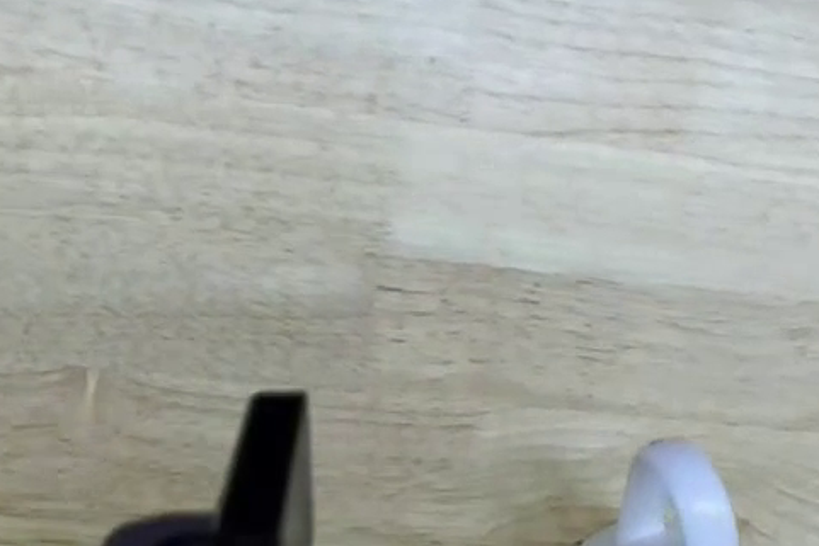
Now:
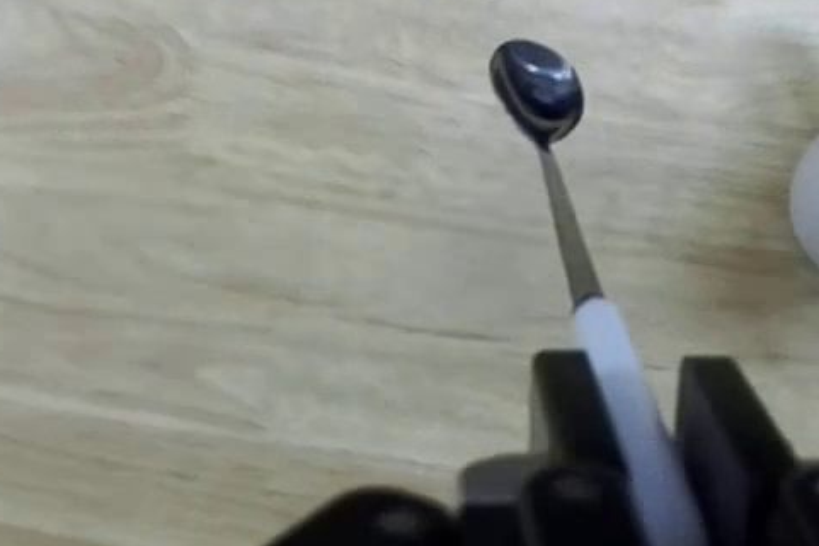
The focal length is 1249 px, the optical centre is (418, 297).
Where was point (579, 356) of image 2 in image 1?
moved
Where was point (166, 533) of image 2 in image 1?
out of view
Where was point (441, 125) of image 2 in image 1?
out of view
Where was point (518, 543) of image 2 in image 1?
on the gripper
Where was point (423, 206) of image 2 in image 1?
out of view
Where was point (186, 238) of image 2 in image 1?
out of view
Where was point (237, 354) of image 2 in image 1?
out of view
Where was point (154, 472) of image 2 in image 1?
out of view
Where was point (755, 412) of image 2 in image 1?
on the gripper
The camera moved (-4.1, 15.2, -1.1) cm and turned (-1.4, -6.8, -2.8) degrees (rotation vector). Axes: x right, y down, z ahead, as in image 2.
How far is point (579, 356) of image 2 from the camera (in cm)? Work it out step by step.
Match in image 1: it moved, so can't triangulate
Depth by eye ≈ 16.4 cm
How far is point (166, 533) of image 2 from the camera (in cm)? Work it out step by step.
Match in image 1: out of view, so can't triangulate
Depth by eye ≈ 47.7 cm
